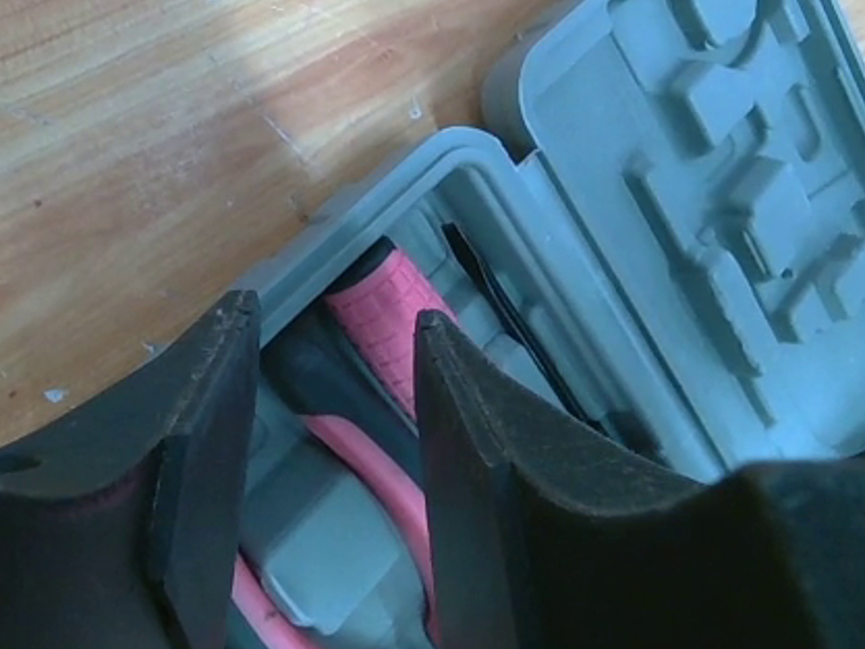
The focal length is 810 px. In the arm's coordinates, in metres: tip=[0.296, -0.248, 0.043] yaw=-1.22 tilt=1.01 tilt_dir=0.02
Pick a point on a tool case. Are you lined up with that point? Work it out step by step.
Tool case: pixel (687, 185)
Spot straight below the gripper: (308, 315)
Gap right in the image ≈ 0.127 m
Gap up in the image ≈ 0.036 m
Image right, in the arm's axes = (cos(yaw), sin(yaw)) = (cos(-1.22), sin(-1.22)) = (0.344, -0.939)
Image up, in the arm's axes = (-sin(yaw), cos(yaw)) = (0.939, 0.344)
Move = gap right × image right + gap up × image up = 0.127 × (0.344, -0.939) + 0.036 × (0.939, 0.344) = (0.077, -0.107) m
New position = tip + move = (0.296, -0.248) + (0.077, -0.107) = (0.373, -0.355) m
Length of the move = √(0.077² + (-0.107)²) = 0.132 m
Lined up (within 0.02 m)? 0.132 ≥ 0.02, so no
